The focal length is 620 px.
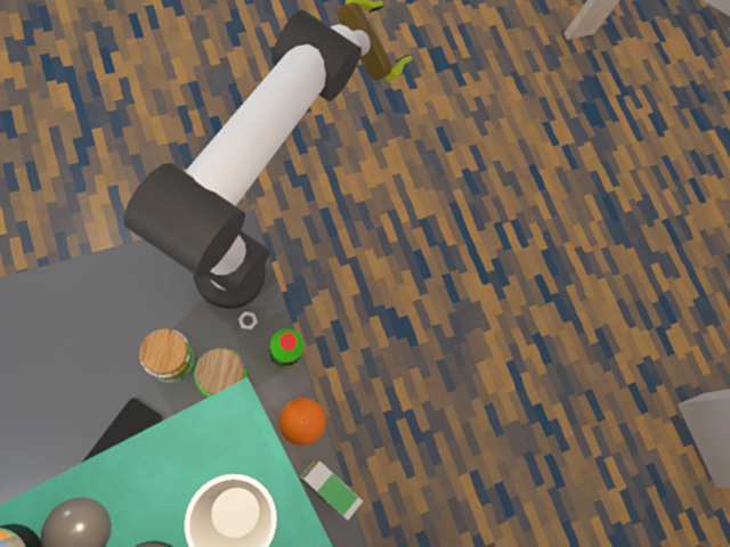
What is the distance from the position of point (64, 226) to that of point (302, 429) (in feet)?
4.692

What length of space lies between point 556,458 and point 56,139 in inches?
81.41

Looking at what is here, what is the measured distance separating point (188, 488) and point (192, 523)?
94 mm

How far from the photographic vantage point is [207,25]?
7.966ft

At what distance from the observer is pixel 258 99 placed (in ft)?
2.997

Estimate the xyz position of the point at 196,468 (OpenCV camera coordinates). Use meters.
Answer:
(-0.163, 0.190, 0.605)

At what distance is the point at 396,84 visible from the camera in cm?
248.7

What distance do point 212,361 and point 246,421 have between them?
479 millimetres

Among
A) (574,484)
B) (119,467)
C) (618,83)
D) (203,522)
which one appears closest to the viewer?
(203,522)

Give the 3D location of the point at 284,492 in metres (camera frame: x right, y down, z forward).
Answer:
(-0.079, 0.215, 0.612)

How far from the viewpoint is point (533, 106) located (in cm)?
256.1

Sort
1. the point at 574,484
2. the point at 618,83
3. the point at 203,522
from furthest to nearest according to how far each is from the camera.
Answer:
1. the point at 618,83
2. the point at 574,484
3. the point at 203,522

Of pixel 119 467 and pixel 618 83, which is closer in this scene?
pixel 119 467

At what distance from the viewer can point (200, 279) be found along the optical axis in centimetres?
118.8

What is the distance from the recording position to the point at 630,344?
232.1cm

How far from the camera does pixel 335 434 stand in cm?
205.9

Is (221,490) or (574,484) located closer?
(221,490)

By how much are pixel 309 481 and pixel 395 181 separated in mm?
1539

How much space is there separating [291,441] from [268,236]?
3.950 feet

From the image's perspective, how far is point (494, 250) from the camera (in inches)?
92.32

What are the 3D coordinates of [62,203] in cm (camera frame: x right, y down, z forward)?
(-103.6, -24.0, 213.7)

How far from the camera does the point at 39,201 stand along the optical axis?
212.6 cm
